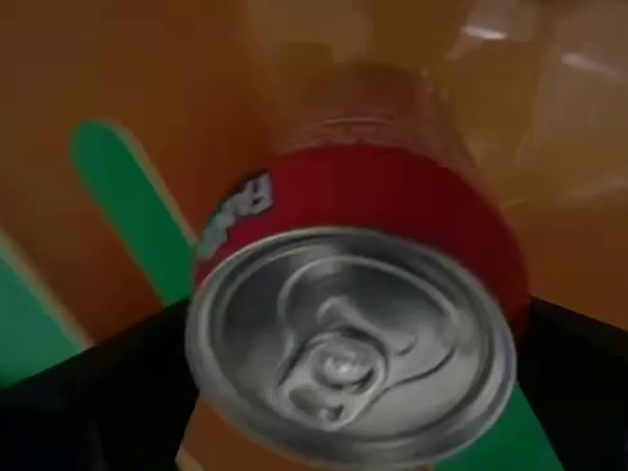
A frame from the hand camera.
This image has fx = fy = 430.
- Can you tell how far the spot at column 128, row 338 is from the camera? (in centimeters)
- 7.8 centimeters.
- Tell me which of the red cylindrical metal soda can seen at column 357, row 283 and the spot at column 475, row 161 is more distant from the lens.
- The spot at column 475, row 161.
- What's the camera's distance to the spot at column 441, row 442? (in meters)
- 0.083 meters.
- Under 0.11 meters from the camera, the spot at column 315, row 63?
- Nope.
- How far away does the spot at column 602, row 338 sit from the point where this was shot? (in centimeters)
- 7.6 centimeters.
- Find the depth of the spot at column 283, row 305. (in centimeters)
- 7.8 centimeters.
